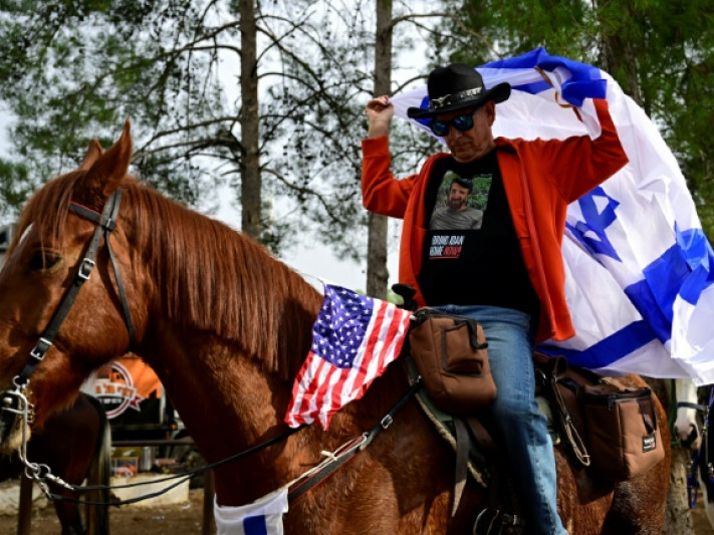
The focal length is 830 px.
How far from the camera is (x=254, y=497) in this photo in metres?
2.59

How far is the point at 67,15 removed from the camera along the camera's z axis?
1051cm

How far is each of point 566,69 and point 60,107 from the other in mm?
8510

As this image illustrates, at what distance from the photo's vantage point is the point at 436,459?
2.74m

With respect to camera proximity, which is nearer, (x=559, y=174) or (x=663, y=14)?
(x=559, y=174)

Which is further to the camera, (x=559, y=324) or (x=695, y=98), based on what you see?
(x=695, y=98)

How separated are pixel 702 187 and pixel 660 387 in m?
3.63

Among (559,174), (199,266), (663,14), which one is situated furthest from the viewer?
(663,14)

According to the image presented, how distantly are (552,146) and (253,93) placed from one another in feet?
26.6

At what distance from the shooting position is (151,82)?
1102 centimetres

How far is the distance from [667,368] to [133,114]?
886 centimetres

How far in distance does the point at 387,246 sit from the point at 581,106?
6.88 meters

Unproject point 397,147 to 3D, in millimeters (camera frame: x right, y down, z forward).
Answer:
(560, -1681, 11625)

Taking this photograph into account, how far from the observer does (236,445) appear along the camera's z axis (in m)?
2.62

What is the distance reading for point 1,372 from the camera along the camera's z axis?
7.80 feet

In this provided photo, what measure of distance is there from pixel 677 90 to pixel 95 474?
238 inches

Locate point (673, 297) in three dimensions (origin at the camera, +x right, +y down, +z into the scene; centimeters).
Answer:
(133, 13, 351)

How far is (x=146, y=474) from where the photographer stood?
12.5 metres

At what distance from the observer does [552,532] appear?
283 cm

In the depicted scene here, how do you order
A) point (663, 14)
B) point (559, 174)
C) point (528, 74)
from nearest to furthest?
point (559, 174)
point (528, 74)
point (663, 14)

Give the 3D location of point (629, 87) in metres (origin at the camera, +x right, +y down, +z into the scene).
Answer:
(2.09, -1.38, 6.40)

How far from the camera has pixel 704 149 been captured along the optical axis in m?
8.36

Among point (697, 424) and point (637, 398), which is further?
point (697, 424)
